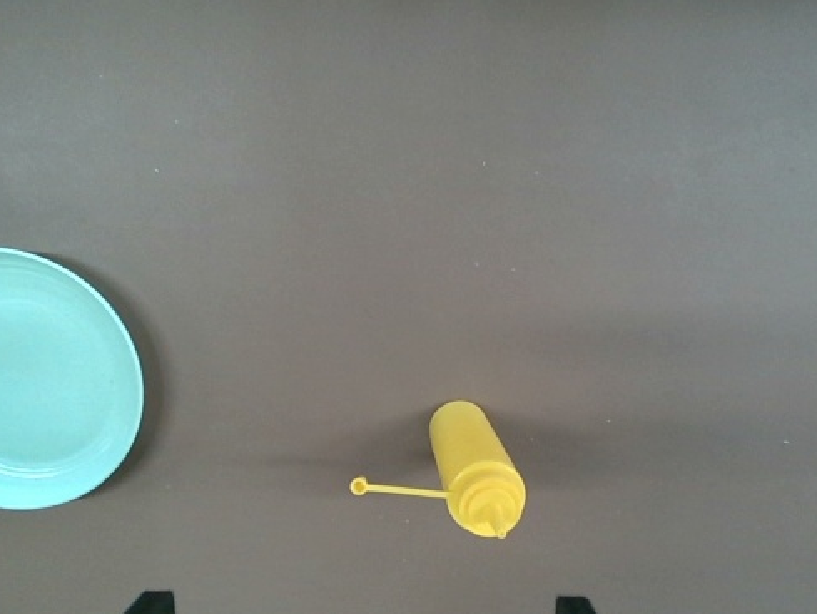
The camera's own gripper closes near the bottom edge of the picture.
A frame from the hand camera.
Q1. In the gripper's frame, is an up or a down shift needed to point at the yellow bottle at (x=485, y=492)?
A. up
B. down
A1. B

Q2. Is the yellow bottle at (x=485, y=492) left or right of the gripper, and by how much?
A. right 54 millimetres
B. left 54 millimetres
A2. A

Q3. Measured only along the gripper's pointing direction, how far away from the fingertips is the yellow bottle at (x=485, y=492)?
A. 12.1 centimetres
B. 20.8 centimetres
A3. B

